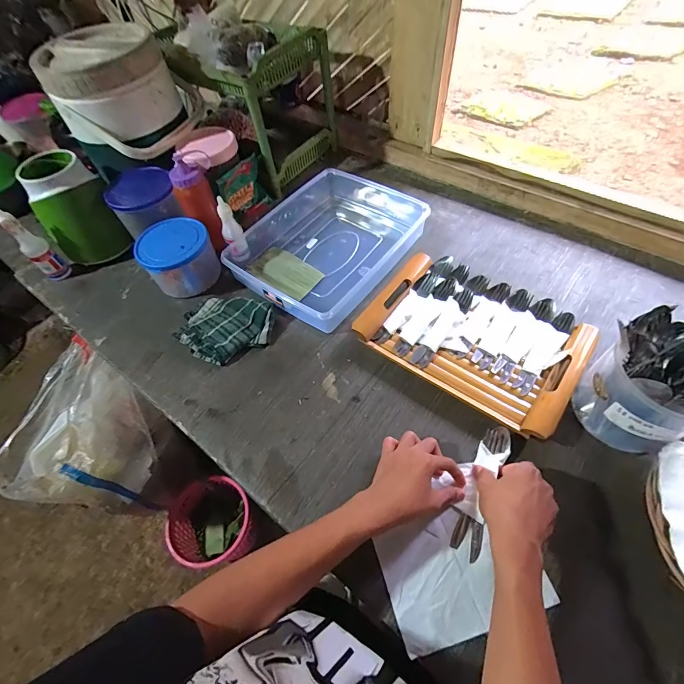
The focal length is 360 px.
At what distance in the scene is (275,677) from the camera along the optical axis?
27.7 cm

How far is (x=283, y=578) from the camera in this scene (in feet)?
1.26

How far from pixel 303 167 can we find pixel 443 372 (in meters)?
0.68

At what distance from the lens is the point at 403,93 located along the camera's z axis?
2.723ft

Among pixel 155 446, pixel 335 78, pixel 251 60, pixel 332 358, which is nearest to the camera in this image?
pixel 332 358

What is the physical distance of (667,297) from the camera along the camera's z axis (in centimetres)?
65.7

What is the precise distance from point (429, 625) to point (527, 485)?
0.20 meters

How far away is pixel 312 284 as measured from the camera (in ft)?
2.42

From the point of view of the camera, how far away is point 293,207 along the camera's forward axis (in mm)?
851

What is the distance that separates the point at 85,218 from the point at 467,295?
791 millimetres

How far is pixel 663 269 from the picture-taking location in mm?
690

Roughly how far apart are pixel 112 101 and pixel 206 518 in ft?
4.01

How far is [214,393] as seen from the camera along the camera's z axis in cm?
61.9

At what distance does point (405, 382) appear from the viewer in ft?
1.95

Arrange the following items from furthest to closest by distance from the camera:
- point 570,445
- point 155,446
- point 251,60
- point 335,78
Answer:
point 155,446
point 335,78
point 251,60
point 570,445

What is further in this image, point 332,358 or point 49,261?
point 49,261

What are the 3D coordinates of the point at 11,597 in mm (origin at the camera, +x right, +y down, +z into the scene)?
(-1189, 918, 1294)

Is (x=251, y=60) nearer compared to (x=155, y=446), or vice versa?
(x=251, y=60)

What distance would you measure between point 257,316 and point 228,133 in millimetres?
431

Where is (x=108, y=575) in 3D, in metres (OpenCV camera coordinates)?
(-0.876, 0.874, 1.348)

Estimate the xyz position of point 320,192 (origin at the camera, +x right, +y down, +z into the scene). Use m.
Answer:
(-0.051, -0.360, 0.868)

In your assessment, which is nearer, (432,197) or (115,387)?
(432,197)

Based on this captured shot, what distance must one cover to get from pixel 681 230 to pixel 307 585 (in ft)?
2.86
